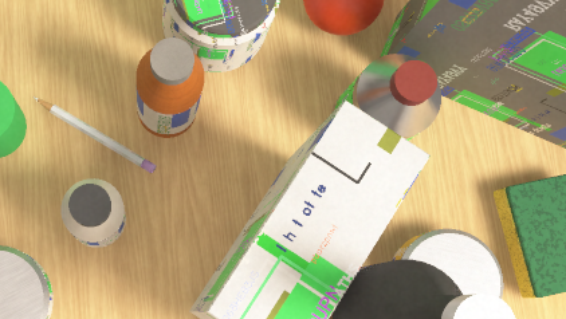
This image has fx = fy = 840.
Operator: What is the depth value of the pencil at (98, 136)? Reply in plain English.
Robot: About 68.6cm.
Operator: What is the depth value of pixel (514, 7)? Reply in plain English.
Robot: About 56.0cm.
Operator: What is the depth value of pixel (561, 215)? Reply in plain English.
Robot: About 71.2cm.
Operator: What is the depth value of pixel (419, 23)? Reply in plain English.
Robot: About 63.1cm.
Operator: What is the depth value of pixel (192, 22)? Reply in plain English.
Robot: About 62.2cm.
